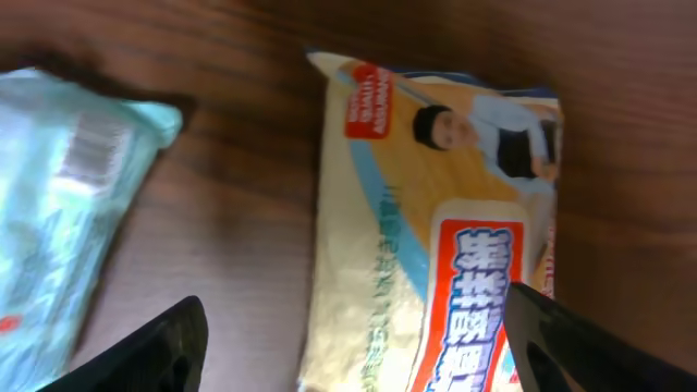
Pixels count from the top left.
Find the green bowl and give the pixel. not visible
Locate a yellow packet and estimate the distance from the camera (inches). 437,240, 5.2 inches
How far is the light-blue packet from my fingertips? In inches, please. 3.7
